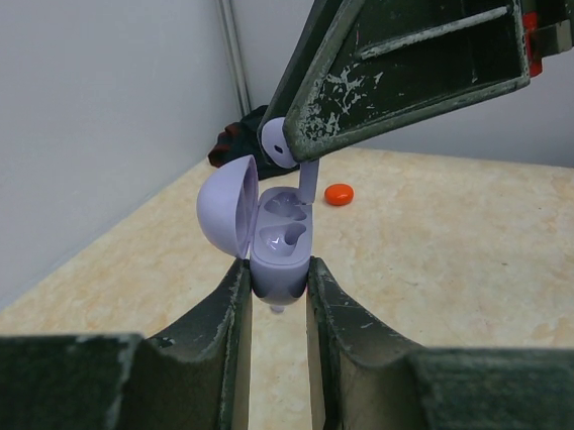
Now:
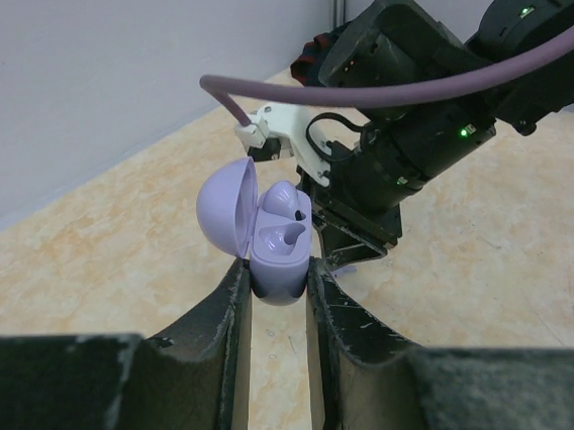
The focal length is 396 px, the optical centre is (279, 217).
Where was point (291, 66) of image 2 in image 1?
[209, 155]
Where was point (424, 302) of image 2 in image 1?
hidden
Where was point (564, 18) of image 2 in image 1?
moved
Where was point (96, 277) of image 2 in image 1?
hidden
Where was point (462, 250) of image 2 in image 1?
[385, 294]
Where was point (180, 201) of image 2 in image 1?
[115, 301]
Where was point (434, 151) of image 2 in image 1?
moved
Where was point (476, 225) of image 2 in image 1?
[393, 268]
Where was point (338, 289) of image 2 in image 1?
on the gripper
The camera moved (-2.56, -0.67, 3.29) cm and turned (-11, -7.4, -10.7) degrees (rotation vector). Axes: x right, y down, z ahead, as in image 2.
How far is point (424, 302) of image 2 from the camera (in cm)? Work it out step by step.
Match in image 1: hidden, so can't triangulate
Depth ~ 40.3 cm
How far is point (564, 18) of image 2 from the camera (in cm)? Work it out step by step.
Match in image 1: it moved, so can't triangulate
Depth ~ 20.2 cm
